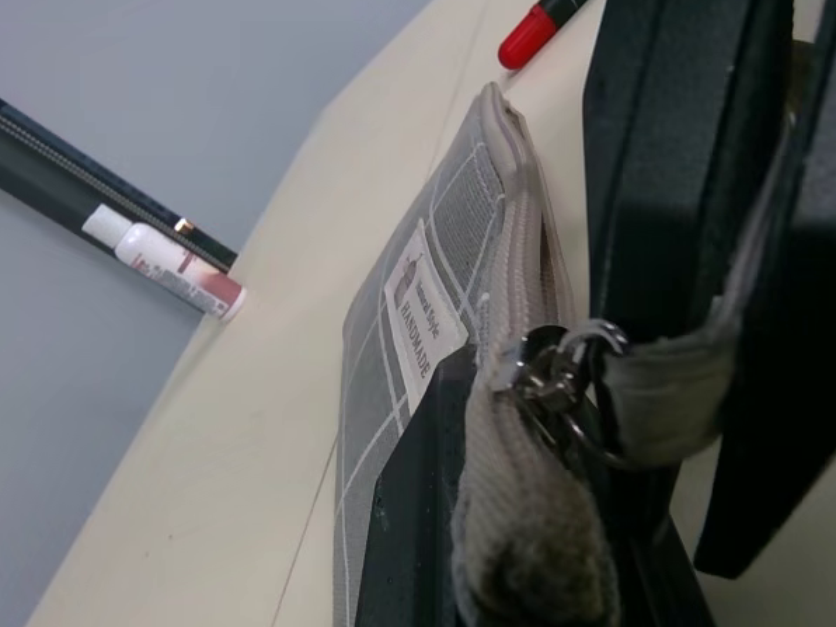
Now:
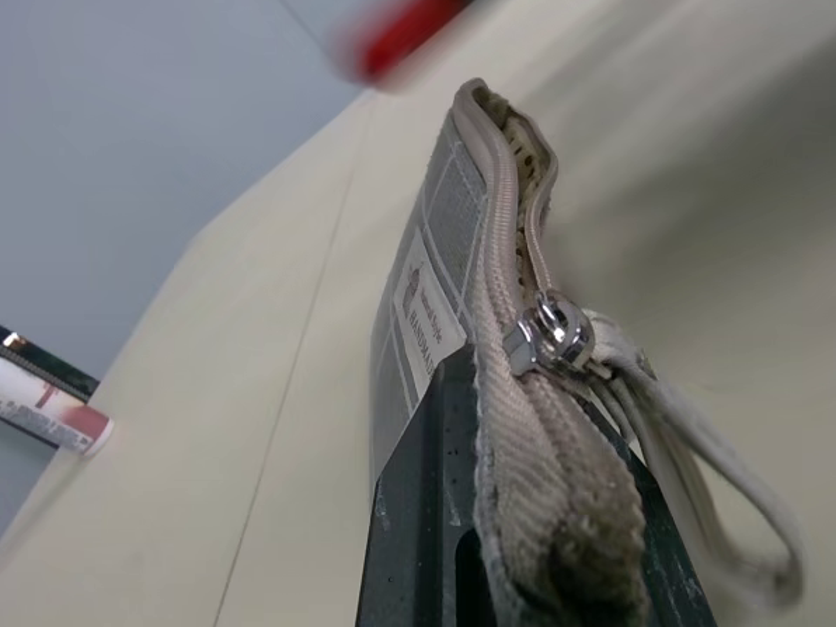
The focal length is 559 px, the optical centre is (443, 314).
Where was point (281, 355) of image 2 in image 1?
[401, 223]
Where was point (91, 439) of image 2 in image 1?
[227, 306]
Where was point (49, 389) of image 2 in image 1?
[189, 255]
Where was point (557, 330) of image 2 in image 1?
moved
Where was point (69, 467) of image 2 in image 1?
[211, 331]
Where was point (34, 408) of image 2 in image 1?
[176, 273]
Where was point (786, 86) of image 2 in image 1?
out of view
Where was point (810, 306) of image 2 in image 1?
out of view
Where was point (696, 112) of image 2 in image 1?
out of view
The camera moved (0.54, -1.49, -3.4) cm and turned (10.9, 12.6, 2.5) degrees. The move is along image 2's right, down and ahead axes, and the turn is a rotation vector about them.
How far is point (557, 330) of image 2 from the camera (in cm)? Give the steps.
In image 1: it moved, so can't triangulate
Depth: about 7.0 cm
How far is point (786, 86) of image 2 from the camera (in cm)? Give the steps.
In image 1: out of view, so can't triangulate
Depth: about 19.2 cm
